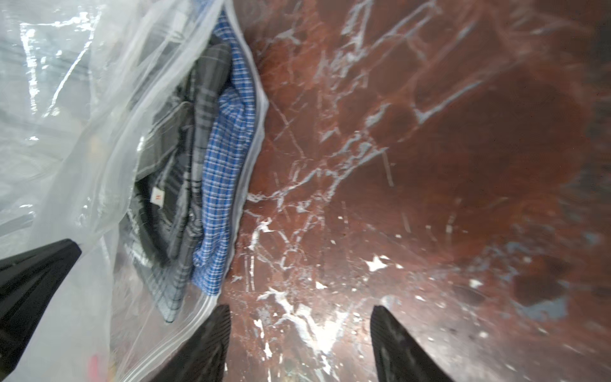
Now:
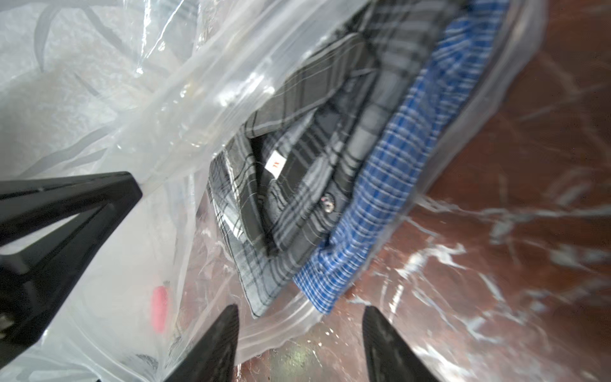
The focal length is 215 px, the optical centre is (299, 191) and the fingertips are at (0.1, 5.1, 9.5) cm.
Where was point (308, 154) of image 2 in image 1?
[175, 184]
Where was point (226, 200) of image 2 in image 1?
[131, 236]
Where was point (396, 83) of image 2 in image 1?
[201, 133]
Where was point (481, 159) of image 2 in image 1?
[266, 165]
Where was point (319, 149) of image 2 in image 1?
[181, 179]
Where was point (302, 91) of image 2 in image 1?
[163, 141]
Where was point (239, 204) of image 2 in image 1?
[139, 236]
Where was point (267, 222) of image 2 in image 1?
[161, 242]
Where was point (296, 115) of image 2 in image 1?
[162, 159]
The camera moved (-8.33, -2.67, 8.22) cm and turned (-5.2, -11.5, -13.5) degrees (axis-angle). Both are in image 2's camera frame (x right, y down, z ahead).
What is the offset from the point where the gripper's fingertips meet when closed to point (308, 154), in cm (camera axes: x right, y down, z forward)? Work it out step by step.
Match in image 1: (175, 184)
Lens distortion: small
Corrected for the turn = (175, 184) rotated by (5.2, 11.5, 13.5) degrees = (232, 144)
Disparity in x = 232 - 308 = -76 px
Pixels from centre = 232 - 299 = -67 px
Depth = (focal length * move right - pixels from centre * move ahead) / disparity = (215 * (-8.33) - (-67) * 8.22) / (-76) = (-1790.95 - (-550.74)) / (-76) = -1240.21 / (-76) = 16.3 cm
Right of the camera = (x - centre x) * depth / focal length = (308 - 299) * 16.3 / 215 = 0.7 cm
Down from the camera = (y - centre y) * depth / focal length = (154 - 191) * 16.3 / 215 = -2.8 cm
Offset = (right, down, depth) - fingertips = (0.7, -2.8, 16.3) - (0.1, 5.1, 9.5) = (0.6, -7.9, 6.8) cm
Between the fingers? no
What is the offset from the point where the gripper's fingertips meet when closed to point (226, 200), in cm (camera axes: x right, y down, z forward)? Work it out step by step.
Match in image 1: (131, 236)
Lens distortion: small
Corrected for the turn = (131, 236) rotated by (5.2, 11.5, 13.5) degrees = (190, 181)
Disparity in x = 190 - 226 = -36 px
Pixels from centre = 190 - 299 = -109 px
Depth = (focal length * move right - pixels from centre * move ahead) / disparity = (215 * (-8.33) - (-109) * 8.22) / (-36) = (-1790.95 - (-895.98)) / (-36) = -894.97 / (-36) = 24.9 cm
Right of the camera = (x - centre x) * depth / focal length = (226 - 299) * 24.9 / 215 = -8.5 cm
Down from the camera = (y - centre y) * depth / focal length = (200 - 191) * 24.9 / 215 = 1.0 cm
Offset = (right, down, depth) - fingertips = (-8.5, 1.0, 24.9) - (0.1, 5.1, 9.5) = (-8.6, -4.1, 15.4) cm
Between the fingers? no
